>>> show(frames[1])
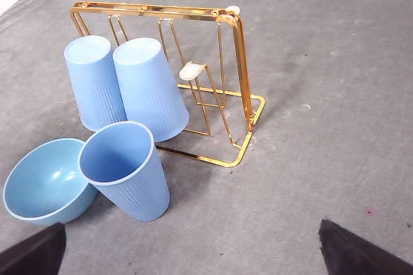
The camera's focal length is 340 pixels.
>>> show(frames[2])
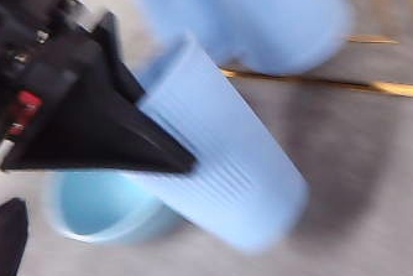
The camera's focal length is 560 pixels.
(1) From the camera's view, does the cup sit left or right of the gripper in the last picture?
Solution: Right.
